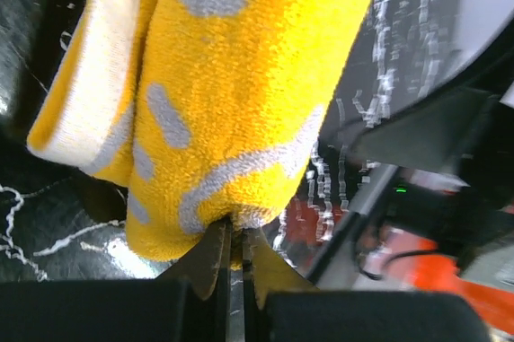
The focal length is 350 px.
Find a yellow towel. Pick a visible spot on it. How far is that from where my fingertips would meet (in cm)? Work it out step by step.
Where the fingertips would meet: pixel (237, 221), depth: about 14.9 cm
Yellow towel: pixel (196, 82), depth: about 10.1 cm
Forward = object depth - fingertip depth = 10.1 - 14.9 = -4.8 cm
Right of the fingertips: about -1.1 cm
Down from the fingertips: about -4.6 cm
Total distance = sqrt(forward^2 + right^2 + down^2) = sqrt((-4.8)^2 + (-1.1)^2 + (-4.6)^2) = 6.7 cm
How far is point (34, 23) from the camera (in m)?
0.103
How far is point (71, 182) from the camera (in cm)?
12.7
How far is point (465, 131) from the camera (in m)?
0.200
